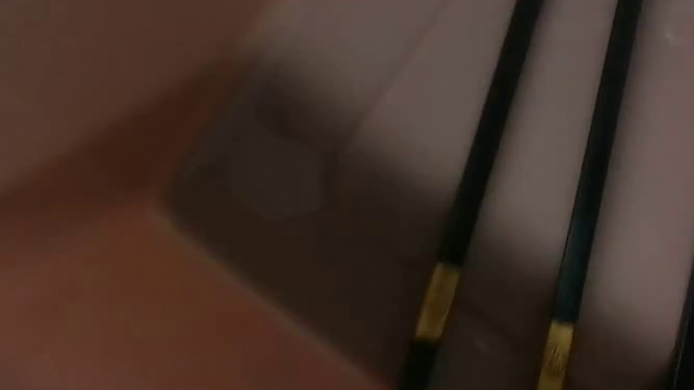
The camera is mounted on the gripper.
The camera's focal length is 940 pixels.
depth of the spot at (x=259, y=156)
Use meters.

0.245 meters

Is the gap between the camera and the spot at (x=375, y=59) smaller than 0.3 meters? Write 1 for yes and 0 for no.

1

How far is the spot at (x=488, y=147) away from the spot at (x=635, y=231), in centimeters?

4.3 centimeters

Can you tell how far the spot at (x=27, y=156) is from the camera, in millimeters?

202 millimeters

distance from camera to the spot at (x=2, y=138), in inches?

7.6 inches

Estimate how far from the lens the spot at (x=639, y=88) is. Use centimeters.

22.6 centimeters

